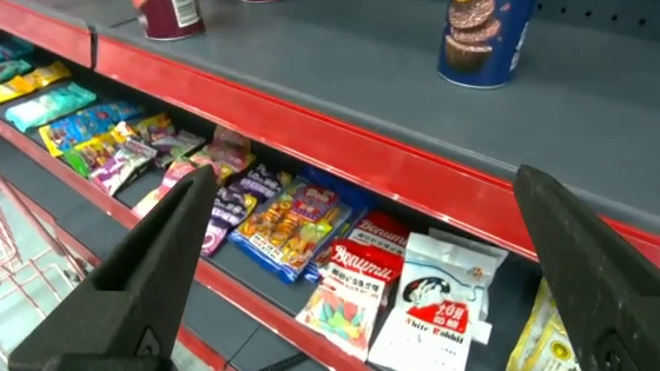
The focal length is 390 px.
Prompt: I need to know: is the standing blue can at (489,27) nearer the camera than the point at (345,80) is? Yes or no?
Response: Yes.

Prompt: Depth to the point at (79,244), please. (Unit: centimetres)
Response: Approximately 123.1cm.

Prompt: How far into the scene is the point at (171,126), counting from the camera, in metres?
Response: The point at (171,126) sits about 1.034m away.

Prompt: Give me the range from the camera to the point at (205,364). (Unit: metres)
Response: Maybe 1.072m.

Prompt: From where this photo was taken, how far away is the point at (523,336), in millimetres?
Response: Close to 576mm.

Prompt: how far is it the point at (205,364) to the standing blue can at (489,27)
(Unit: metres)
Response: roughly 1.101m

